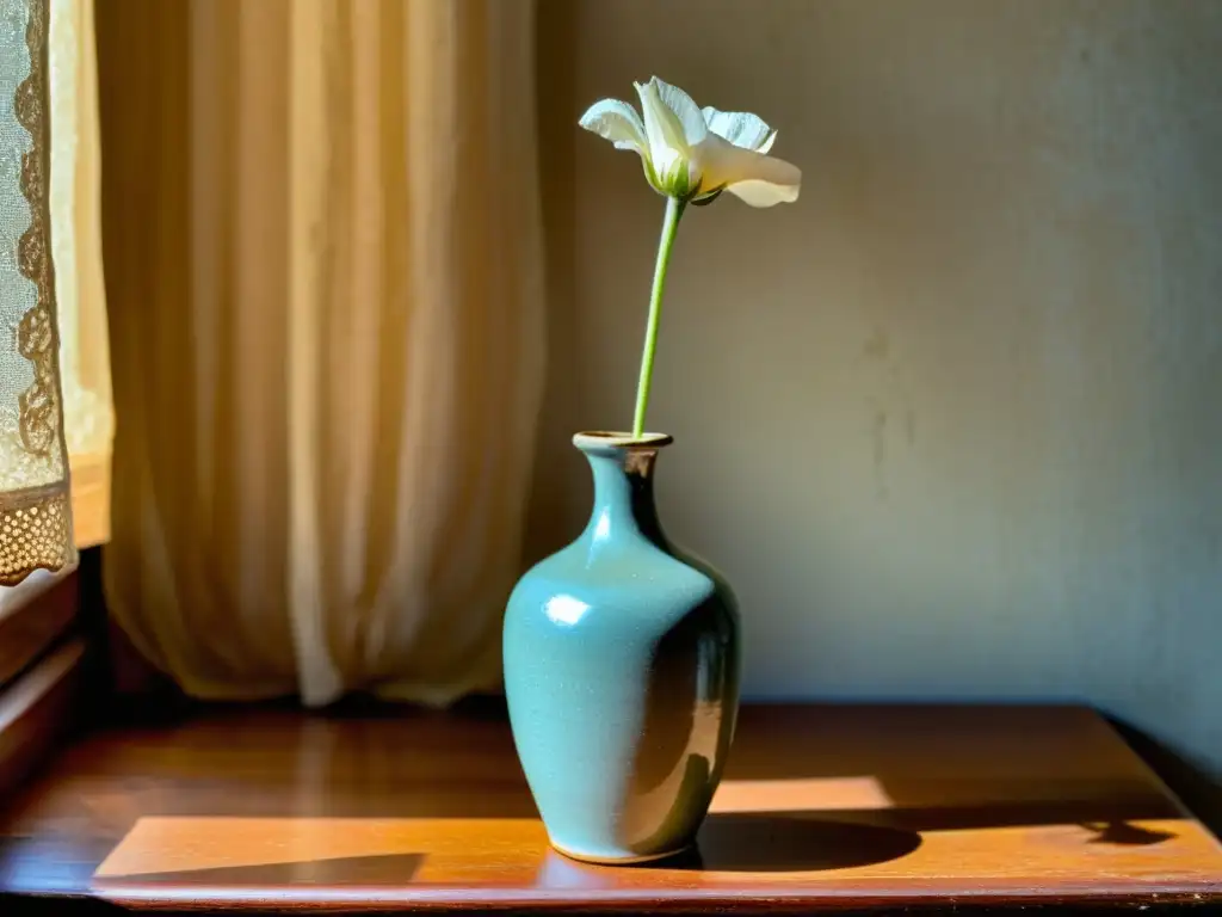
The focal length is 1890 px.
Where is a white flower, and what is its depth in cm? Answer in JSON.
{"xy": [696, 148], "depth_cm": 70.2}
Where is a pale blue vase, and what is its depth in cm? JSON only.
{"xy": [622, 671], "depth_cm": 69.6}
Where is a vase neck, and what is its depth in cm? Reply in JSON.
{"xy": [623, 492], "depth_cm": 72.6}
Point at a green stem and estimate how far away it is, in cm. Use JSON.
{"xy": [656, 312], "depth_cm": 73.0}
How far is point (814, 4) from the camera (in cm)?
89.6
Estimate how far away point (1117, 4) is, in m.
0.894
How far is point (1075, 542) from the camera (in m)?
0.920
